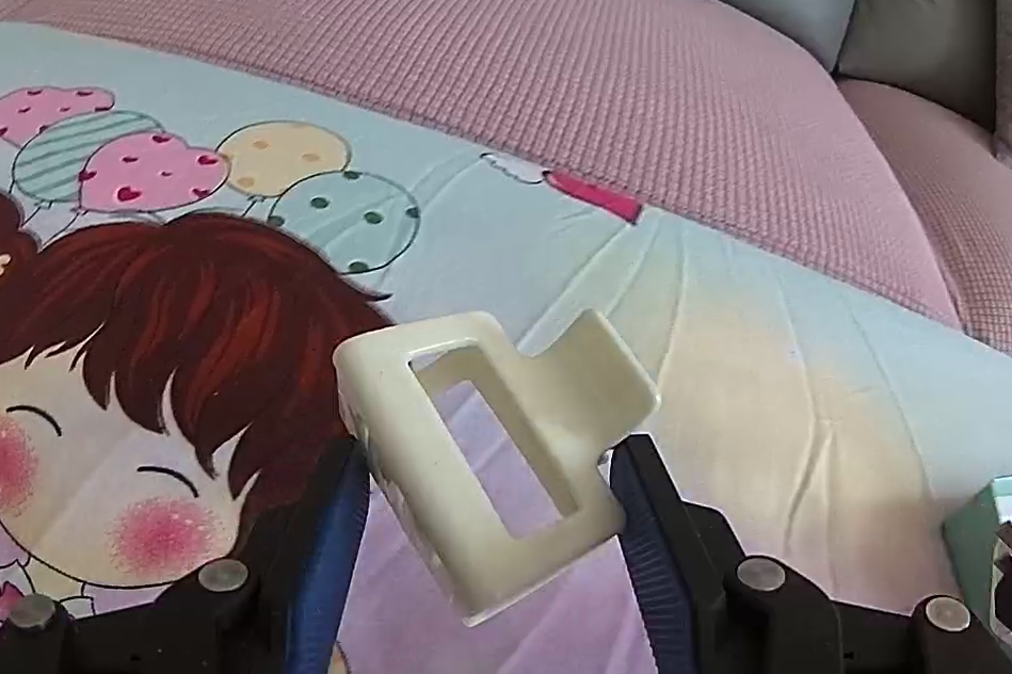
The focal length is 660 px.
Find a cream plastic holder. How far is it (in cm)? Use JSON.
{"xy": [572, 400], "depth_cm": 11.4}
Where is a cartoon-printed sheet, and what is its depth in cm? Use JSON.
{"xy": [15, 323], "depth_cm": 17.4}
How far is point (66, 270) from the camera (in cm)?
19.4
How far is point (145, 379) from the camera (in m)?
0.177
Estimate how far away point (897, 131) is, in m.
0.625
